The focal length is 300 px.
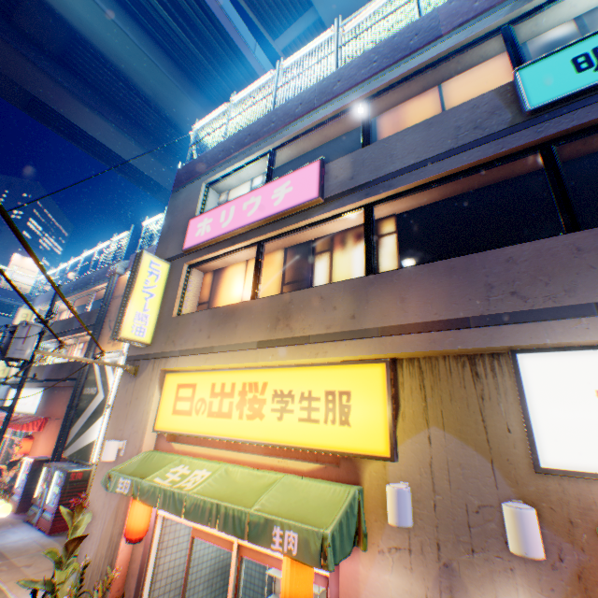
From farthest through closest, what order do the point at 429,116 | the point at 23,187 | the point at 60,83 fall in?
the point at 23,187 > the point at 60,83 > the point at 429,116

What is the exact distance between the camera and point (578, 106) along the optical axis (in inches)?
166

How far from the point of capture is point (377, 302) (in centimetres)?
488

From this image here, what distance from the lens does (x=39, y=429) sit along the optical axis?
1567cm

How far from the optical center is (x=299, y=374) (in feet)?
17.6

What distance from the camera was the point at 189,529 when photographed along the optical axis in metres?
7.05

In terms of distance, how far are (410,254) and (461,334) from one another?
2.01 m

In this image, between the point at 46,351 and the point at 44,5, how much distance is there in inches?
831

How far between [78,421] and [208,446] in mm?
11435

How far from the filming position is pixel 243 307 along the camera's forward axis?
6617 mm

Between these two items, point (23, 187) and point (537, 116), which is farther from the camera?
point (23, 187)

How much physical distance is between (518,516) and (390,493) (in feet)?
4.29

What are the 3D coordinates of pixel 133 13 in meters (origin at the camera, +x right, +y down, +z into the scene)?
(-9.72, -16.74, 17.53)

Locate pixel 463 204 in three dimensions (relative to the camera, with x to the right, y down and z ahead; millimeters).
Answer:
(2943, -1692, 5336)

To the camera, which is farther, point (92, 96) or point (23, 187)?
point (23, 187)

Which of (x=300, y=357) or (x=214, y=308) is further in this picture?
(x=214, y=308)

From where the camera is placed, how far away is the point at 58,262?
256 ft

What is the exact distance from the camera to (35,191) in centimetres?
7644

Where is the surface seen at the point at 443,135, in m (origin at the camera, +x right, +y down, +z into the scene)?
(2.56, -2.90, 5.29)

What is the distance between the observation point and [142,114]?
23.5m

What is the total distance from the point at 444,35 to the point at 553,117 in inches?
132

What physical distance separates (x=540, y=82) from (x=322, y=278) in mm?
4675

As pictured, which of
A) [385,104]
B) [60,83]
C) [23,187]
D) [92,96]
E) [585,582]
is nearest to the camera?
[585,582]
